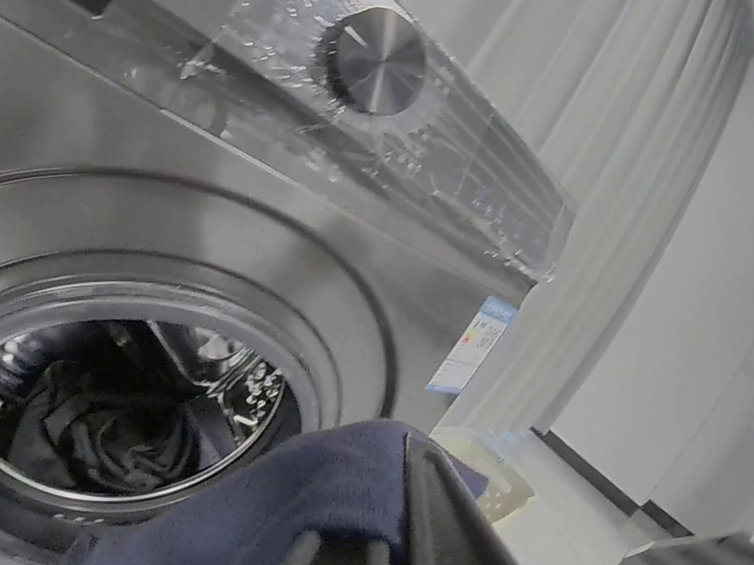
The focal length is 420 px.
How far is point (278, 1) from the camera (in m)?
0.192
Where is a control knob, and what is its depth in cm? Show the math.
Location: (371, 58)
Endpoints: (359, 11), (393, 115)
Apparent span = sqrt((393 - 359)^2 + (115 - 11)^2) = 109 px
True span ≈ 6.2 cm
Depth = focal length * true span / apparent span = 420 * 6.2 / 109 = 23.9 cm
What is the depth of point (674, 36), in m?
1.388
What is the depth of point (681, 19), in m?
1.376
